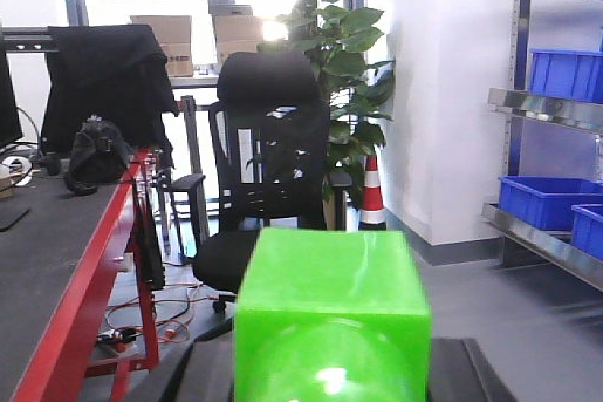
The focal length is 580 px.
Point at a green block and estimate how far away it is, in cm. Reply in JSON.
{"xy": [333, 298], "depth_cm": 9.2}
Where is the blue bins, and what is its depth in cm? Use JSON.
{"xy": [547, 203], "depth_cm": 226.5}
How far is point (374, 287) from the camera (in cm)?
9.5
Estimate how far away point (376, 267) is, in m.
0.10
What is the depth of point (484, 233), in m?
2.81
